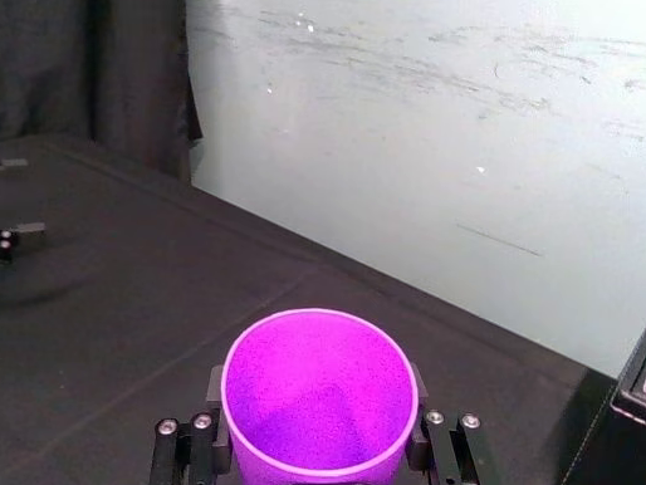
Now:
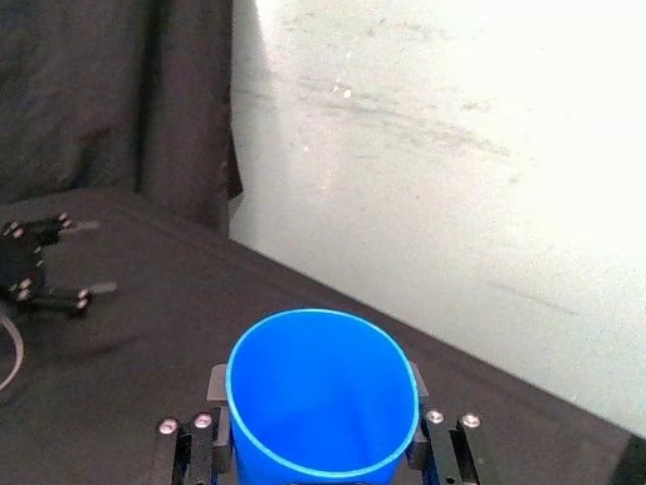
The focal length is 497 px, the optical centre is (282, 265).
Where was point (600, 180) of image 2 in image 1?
[568, 114]
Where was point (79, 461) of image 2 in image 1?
[10, 411]
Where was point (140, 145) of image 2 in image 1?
[91, 87]
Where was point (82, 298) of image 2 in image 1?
[5, 238]
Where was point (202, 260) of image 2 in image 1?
[156, 205]
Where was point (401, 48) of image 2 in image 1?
out of view
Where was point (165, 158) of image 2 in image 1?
[119, 102]
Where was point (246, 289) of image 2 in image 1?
[201, 234]
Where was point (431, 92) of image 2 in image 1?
[397, 24]
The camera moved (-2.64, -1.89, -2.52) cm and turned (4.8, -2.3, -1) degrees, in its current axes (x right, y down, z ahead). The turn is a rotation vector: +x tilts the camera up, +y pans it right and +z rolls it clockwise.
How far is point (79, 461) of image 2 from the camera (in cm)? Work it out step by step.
Match in image 1: (10, 411)
Lens distortion: small
Without the rotation = (10, 411) rotated by (-4.8, 2.3, 1) degrees = (25, 449)
Parallax in x = 25 - 79 = -54 px
Pixels from centre = 25 - 282 = -257 px
Depth = (focal length * move right - pixels from centre * move ahead) / parallax = (497 * (-2.64) - (-257) * (-2.52)) / (-54) = (-1312.08 - 647.64) / (-54) = -1959.72 / (-54) = 36.3 cm
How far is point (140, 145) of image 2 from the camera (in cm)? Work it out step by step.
Match in image 1: (91, 87)
Lens distortion: small
Without the rotation = (91, 87) rotated by (-4.8, 2.3, 1) degrees = (121, 132)
Parallax in x = 121 - 140 = -19 px
Pixels from centre = 121 - 282 = -161 px
Depth = (focal length * move right - pixels from centre * move ahead) / parallax = (497 * (-2.64) - (-161) * (-2.52)) / (-19) = (-1312.08 - 405.72) / (-19) = -1717.8 / (-19) = 90.4 cm
